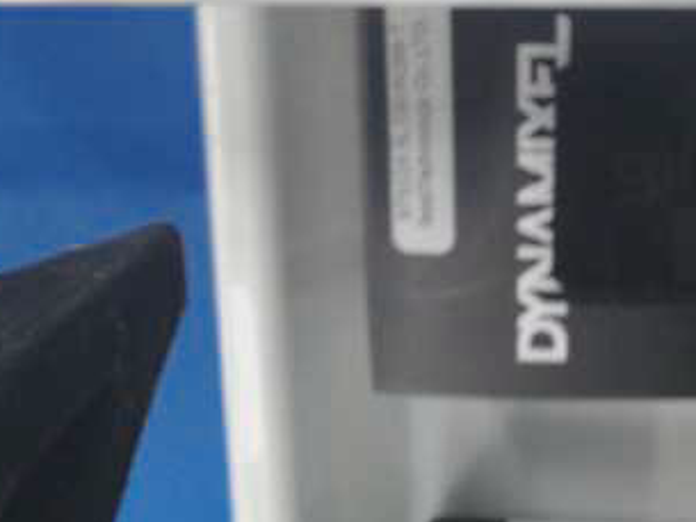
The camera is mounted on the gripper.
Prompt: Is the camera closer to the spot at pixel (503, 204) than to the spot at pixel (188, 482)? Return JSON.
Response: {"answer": true}

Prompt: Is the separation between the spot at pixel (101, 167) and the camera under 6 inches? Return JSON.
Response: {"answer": false}

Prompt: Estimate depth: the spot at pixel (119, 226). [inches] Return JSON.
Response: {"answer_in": 10.0}

